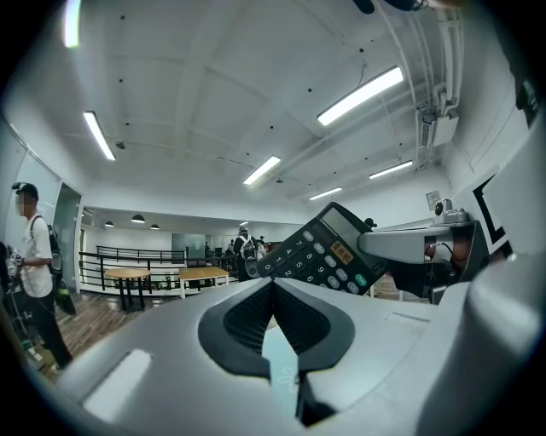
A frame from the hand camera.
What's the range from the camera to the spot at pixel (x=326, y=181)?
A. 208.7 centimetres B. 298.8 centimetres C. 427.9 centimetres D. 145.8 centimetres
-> C. 427.9 centimetres
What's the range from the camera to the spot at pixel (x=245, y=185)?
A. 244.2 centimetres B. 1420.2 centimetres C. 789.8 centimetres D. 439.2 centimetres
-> D. 439.2 centimetres
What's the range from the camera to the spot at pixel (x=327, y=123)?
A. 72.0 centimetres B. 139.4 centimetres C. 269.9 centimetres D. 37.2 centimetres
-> B. 139.4 centimetres
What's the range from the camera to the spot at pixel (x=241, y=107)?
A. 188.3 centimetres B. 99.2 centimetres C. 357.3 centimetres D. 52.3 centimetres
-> A. 188.3 centimetres
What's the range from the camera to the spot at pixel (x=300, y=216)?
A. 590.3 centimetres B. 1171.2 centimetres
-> A. 590.3 centimetres
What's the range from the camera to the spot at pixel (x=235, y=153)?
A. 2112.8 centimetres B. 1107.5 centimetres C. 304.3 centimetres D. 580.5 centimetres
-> C. 304.3 centimetres
